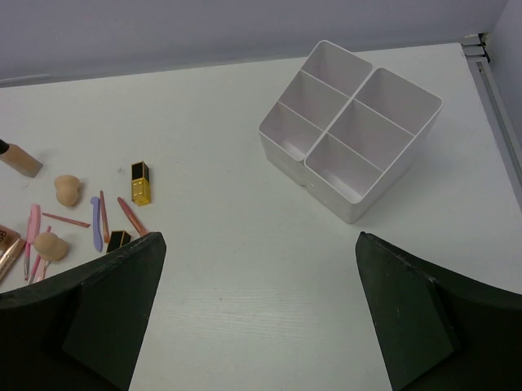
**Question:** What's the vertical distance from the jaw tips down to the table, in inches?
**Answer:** 11.6

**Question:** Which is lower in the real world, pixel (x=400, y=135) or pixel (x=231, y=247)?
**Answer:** pixel (x=231, y=247)

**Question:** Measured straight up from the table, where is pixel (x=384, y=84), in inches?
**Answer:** 4.4

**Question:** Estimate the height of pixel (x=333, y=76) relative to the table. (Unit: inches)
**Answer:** 3.3

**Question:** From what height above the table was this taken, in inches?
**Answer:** 17.0

